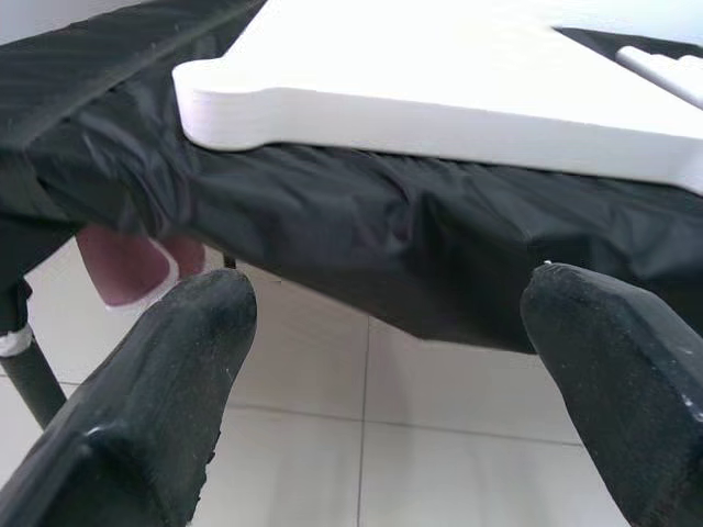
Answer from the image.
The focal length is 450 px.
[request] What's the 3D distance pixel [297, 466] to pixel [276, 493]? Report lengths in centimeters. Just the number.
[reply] 5.9
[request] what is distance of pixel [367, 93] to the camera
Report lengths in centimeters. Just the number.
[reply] 27.1
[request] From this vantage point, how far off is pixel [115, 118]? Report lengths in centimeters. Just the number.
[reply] 26.4
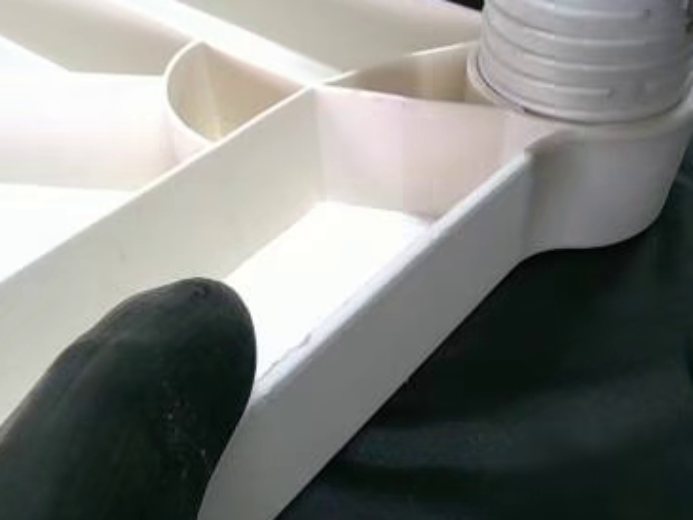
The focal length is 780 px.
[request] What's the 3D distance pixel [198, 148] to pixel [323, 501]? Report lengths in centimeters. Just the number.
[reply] 8.0
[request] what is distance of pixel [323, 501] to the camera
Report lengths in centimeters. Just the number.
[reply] 12.7
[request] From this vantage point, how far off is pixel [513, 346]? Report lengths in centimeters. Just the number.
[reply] 14.8
